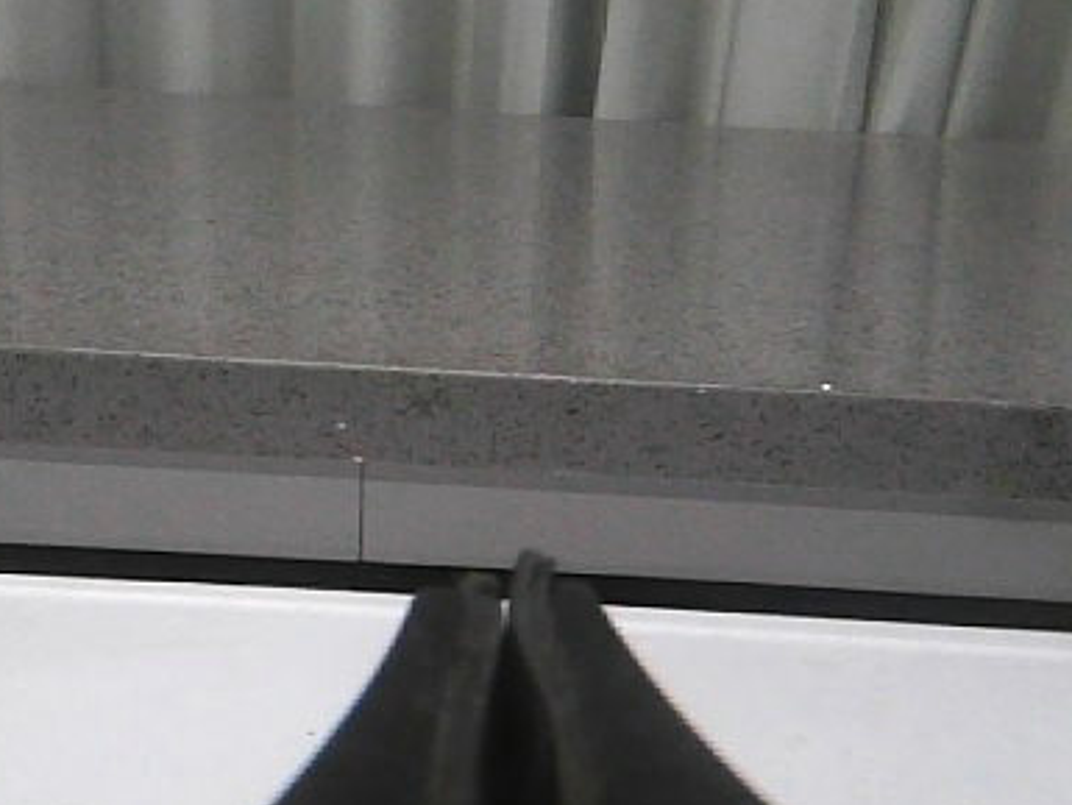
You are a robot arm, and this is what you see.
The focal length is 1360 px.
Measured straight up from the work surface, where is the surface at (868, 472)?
~2.6 inches

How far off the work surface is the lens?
~10.7 inches

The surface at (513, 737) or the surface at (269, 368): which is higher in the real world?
The surface at (513, 737)

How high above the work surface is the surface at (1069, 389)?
~3.8 inches

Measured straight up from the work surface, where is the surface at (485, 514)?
~1.3 inches

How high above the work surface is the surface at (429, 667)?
~8.4 inches

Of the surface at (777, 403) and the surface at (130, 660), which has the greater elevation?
The surface at (777, 403)

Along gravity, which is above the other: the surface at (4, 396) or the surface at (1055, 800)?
The surface at (4, 396)

